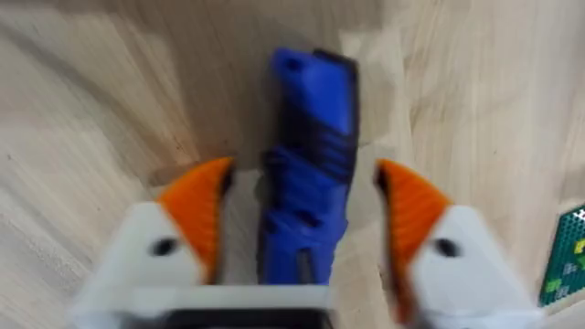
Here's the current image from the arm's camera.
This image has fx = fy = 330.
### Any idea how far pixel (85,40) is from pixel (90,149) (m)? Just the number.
0.056

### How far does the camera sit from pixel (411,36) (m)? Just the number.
0.202

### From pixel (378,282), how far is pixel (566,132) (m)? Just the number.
0.210

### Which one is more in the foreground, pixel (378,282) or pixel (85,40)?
pixel (85,40)

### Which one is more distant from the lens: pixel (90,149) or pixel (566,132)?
pixel (566,132)

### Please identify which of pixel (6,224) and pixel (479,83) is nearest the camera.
pixel (6,224)

